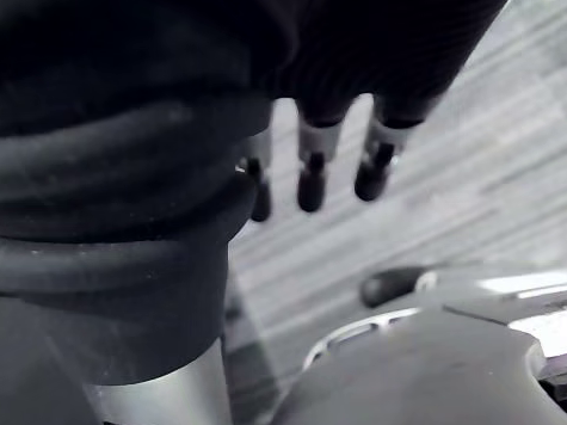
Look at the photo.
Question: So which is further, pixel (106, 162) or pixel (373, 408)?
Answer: pixel (373, 408)

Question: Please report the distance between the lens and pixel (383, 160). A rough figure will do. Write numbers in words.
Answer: one hundred sixty-nine millimetres

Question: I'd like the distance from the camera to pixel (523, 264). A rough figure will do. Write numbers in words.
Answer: four hundred eighty-five millimetres

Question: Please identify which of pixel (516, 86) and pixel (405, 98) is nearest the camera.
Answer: pixel (405, 98)

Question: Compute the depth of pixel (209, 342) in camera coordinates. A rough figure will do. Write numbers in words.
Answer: seventy-three millimetres

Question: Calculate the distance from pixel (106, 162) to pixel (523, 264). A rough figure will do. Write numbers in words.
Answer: five hundred sixty-five millimetres

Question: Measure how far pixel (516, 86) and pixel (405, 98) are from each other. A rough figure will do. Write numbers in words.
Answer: five hundred thirty millimetres

